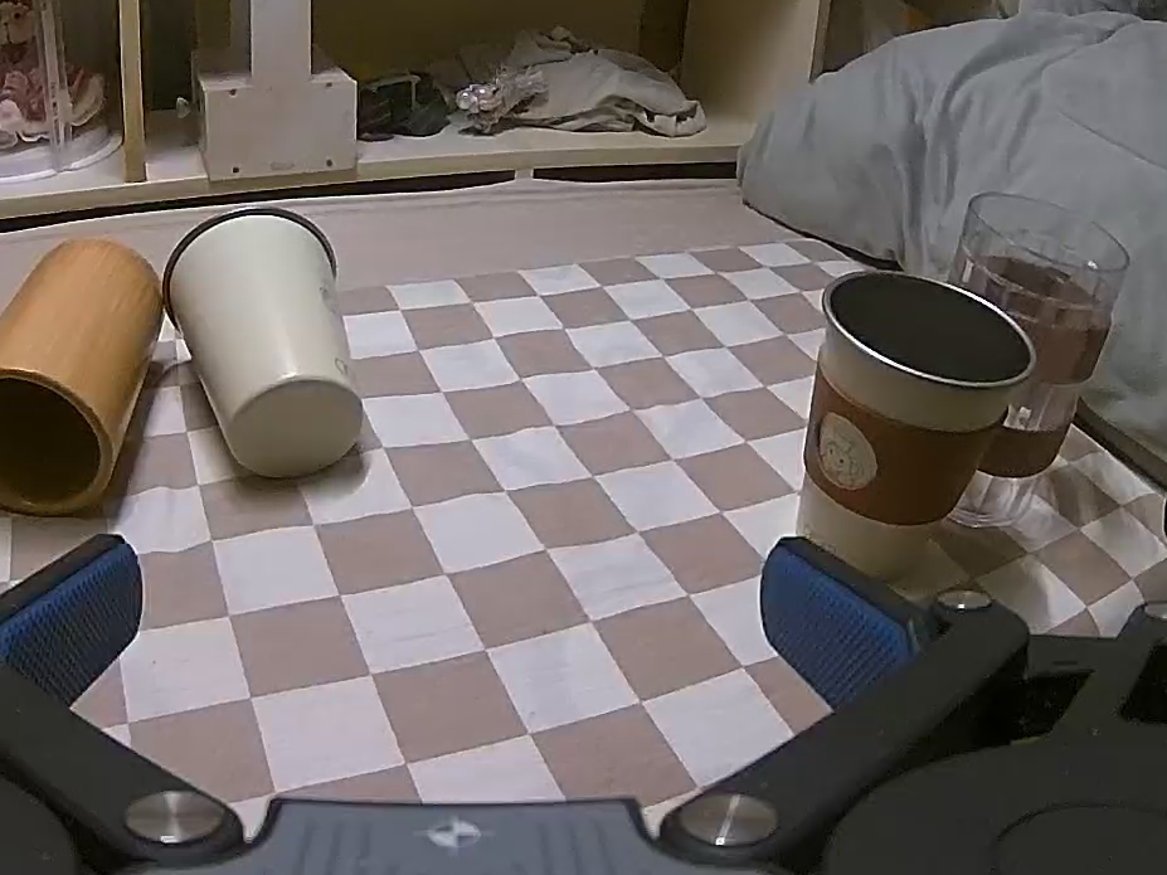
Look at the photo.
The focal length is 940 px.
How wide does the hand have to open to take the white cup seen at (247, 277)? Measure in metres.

0.065 metres

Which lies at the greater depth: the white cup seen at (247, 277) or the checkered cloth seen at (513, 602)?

the white cup

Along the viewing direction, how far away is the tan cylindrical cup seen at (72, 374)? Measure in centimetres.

33.5 centimetres

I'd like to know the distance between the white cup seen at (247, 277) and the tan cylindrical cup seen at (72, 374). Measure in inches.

3.7 inches

